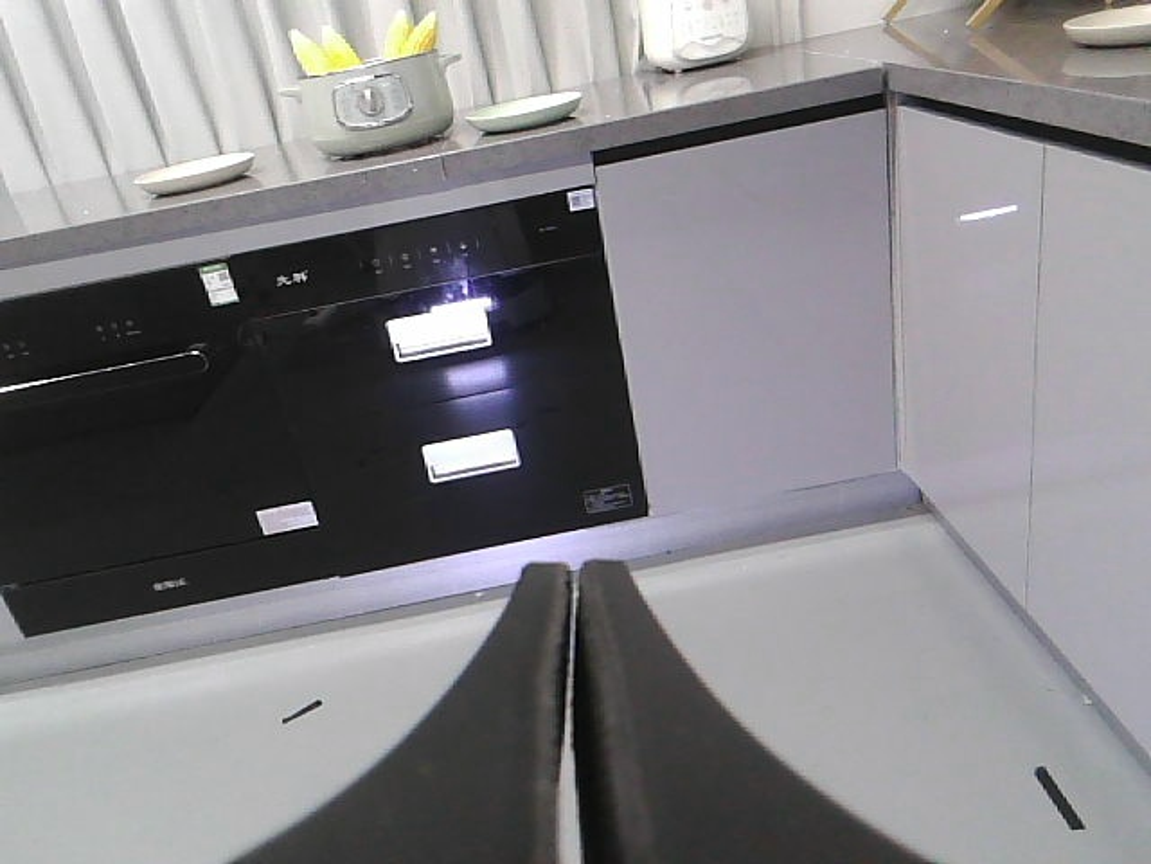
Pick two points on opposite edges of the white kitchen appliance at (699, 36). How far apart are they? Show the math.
True span ≈ 20.8 cm
Edge pixels: (642, 36), (747, 36)
Span in the image = 747 − 642 = 105 px
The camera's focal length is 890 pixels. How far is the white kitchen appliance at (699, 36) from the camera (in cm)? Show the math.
Depth = focal length × true span ÷ span in the image = 890 × 20.8 ÷ 105 = 176.3 cm
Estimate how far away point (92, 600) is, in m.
1.636
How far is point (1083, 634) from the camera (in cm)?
109.8
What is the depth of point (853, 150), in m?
1.403
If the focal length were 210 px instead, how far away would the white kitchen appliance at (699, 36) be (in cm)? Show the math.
Depth = focal length × true span ÷ span in the image = 210 × 20.8 ÷ 105 = 41.6 cm
